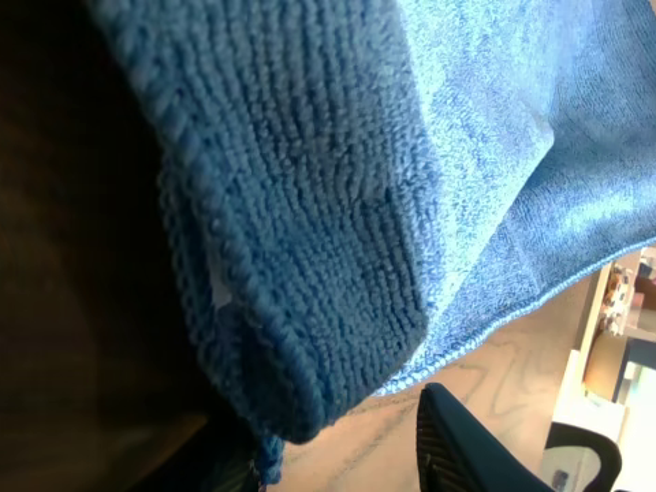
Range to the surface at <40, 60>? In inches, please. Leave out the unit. 2
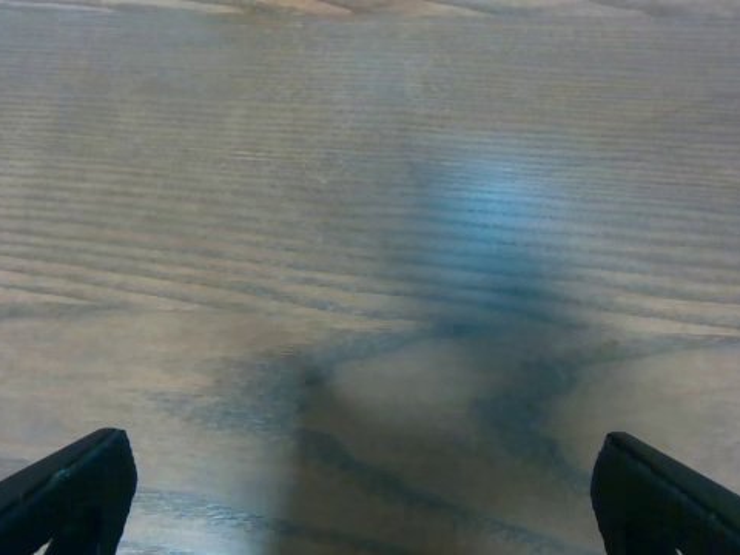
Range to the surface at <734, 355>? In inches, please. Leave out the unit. 7
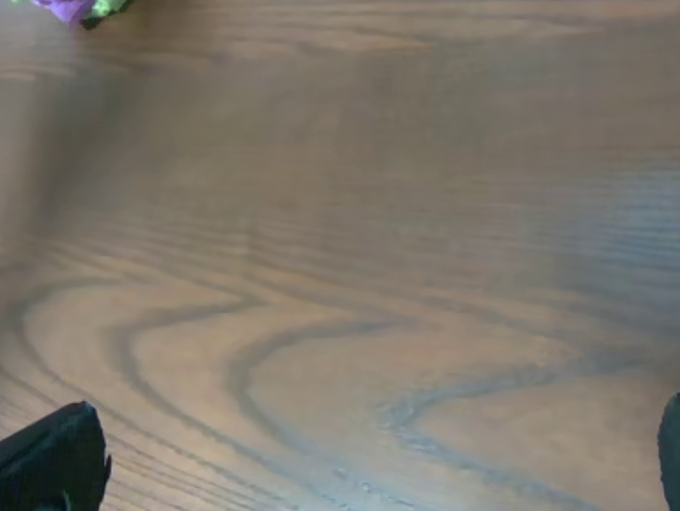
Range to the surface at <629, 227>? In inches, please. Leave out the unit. 10
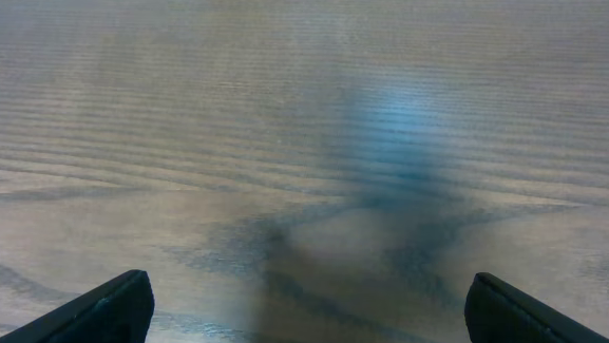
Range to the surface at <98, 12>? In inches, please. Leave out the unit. 11
